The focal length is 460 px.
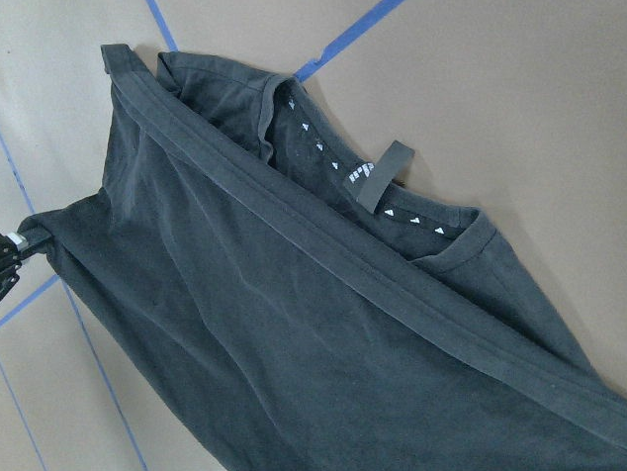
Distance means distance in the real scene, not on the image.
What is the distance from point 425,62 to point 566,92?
8.7cm

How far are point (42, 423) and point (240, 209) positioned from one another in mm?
725

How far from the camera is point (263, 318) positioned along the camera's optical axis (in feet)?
1.412

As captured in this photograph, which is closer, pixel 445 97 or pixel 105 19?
pixel 445 97

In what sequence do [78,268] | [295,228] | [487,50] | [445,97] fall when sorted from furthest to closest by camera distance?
[78,268], [295,228], [445,97], [487,50]

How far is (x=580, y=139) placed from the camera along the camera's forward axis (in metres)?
0.262

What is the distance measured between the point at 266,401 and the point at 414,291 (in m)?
0.217

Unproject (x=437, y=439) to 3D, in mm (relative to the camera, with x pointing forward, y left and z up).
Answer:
(352, -95, -157)

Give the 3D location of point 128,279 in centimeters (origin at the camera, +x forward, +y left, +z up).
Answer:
(50.4, 20.4, -4.9)

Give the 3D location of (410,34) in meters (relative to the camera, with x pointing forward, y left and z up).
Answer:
(0.302, -0.064, 0.133)

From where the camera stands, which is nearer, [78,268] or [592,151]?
[592,151]

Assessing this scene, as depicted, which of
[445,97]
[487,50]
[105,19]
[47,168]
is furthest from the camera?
[47,168]

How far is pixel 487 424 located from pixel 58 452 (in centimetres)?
81.8

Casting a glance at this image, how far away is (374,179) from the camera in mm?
331

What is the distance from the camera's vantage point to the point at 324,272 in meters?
0.373

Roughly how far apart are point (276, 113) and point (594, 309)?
0.265m

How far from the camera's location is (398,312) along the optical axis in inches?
12.57

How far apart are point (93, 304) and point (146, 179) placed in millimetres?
167

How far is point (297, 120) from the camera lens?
363mm

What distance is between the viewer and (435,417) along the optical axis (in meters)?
0.346

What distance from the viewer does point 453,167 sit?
30.7cm

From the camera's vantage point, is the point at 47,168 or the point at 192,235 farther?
the point at 47,168

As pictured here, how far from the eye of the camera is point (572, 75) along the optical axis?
25.7cm
